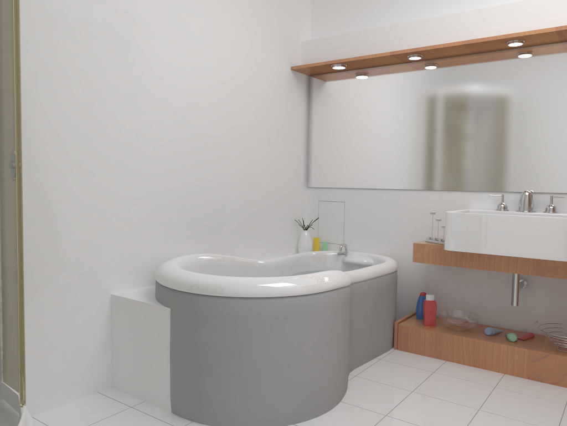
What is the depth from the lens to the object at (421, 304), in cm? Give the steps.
Opposite edges: (422, 292), (418, 319)
Physical size across the view ≈ 18.7 cm
Size in pixels = √((422 − 418)² + (319 − 292)²) = 27 px
Focal length ≈ 490 px
Distance from the camera = focal length × physical size / size in pixels = 490 × 18.7 / 27 = 339.4 cm
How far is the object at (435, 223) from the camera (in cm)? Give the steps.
Opposite edges: (434, 212), (429, 242)
Physical size across the view ≈ 19.6 cm
Size in pixels = √((434 − 429)² + (242 − 212)²) = 30 px
Distance from the camera = focal length × physical size / size in pixels = 490 × 19.6 / 30 = 320.1 cm
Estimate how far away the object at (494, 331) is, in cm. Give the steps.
Opposite edges: (484, 330), (503, 331)
Physical size across the view ≈ 11.8 cm
Size in pixels = √((503 − 484)² + (331 − 330)²) = 19 px
Distance from the camera = focal length × physical size / size in pixels = 490 × 11.8 / 19 = 304.3 cm
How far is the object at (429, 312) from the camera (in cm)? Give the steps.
Opposite edges: (430, 294), (429, 326)
Physical size across the view ≈ 20.6 cm
Size in pixels = √((430 − 429)² + (326 − 294)²) = 32 px
Distance from the camera = focal length × physical size / size in pixels = 490 × 20.6 / 32 = 315.4 cm
